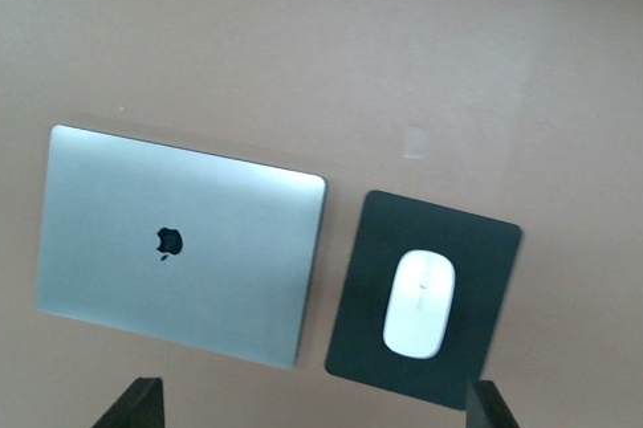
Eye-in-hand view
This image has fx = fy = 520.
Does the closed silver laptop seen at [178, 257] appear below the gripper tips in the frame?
No.
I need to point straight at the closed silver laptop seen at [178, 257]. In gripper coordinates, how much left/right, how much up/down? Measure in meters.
Left 0.173 m, down 0.036 m.
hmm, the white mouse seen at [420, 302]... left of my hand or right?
Right.
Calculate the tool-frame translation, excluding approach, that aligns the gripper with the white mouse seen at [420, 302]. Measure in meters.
Right 0.084 m, down 0.079 m.
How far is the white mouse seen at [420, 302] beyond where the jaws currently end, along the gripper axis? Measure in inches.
14.3 in.
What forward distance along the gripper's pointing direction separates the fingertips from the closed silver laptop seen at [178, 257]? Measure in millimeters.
384 mm.
